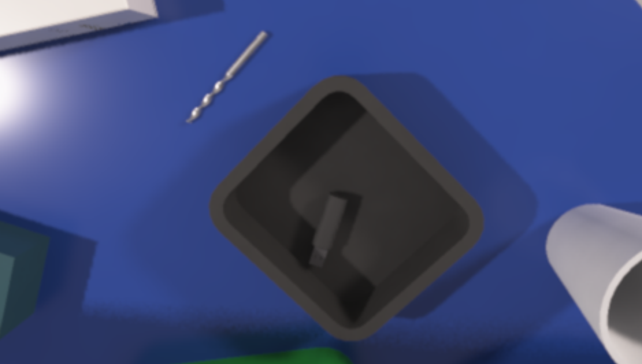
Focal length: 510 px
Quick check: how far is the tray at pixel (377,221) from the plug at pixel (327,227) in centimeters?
3.1 cm
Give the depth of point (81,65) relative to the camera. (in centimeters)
29.6 cm
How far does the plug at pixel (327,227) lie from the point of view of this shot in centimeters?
29.5 cm
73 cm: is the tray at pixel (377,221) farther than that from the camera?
nope
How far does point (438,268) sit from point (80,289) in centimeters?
22.4 cm
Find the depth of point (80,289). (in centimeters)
32.6 cm
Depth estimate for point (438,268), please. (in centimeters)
27.4 cm
